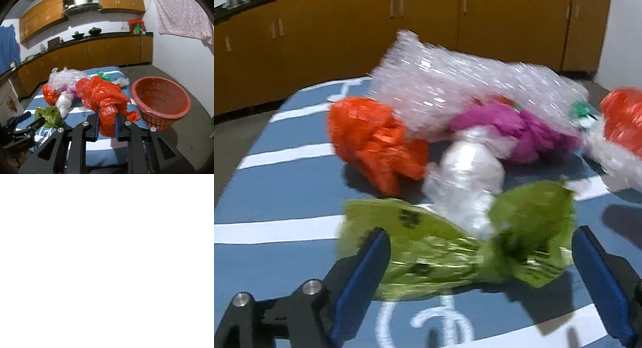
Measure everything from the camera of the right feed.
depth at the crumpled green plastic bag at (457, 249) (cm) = 18.6
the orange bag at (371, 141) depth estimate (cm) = 24.2
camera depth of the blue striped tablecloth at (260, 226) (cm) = 23.8
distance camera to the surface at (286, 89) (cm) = 159.2
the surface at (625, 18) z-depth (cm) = 132.1
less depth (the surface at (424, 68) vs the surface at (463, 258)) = surface at (463, 258)
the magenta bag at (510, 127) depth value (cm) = 25.4
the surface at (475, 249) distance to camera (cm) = 18.3
